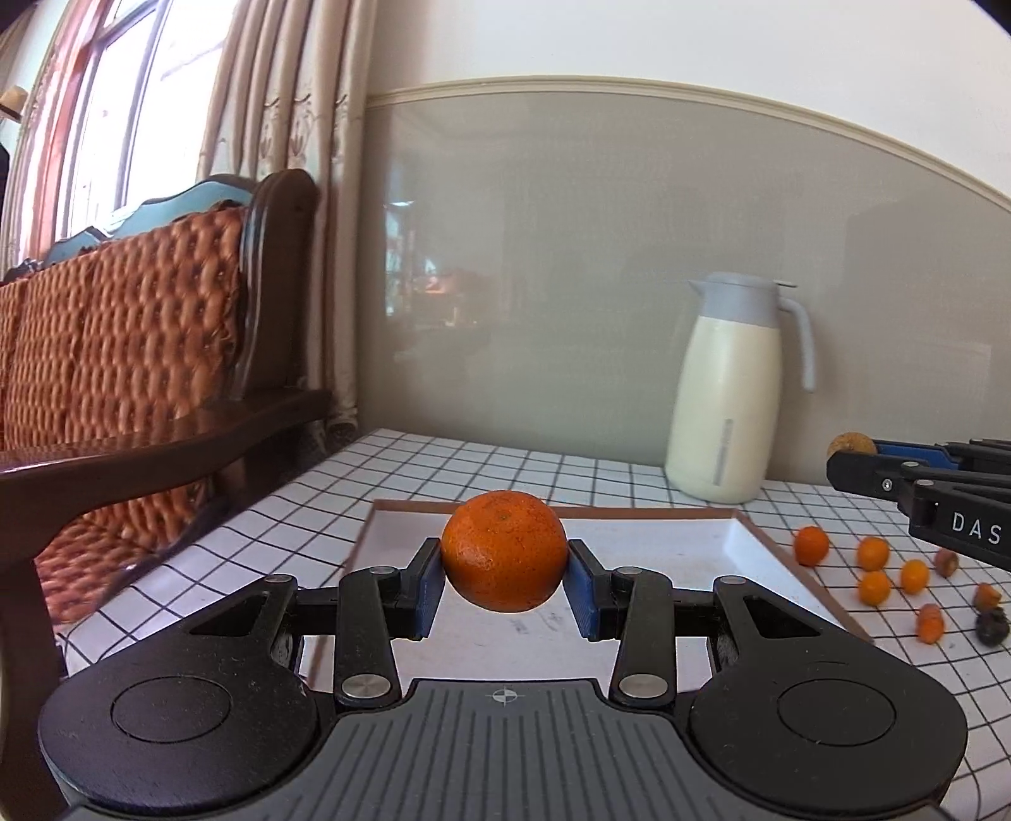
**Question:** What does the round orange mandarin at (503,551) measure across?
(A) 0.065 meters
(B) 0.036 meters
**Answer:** (B)

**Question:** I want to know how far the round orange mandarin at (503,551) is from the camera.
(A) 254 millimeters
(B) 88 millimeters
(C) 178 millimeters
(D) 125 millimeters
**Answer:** (D)

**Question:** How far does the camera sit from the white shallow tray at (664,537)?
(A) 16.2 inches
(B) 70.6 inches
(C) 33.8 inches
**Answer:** (A)

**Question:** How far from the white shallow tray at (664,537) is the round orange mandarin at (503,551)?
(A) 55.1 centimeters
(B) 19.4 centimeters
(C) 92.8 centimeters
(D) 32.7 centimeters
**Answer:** (D)

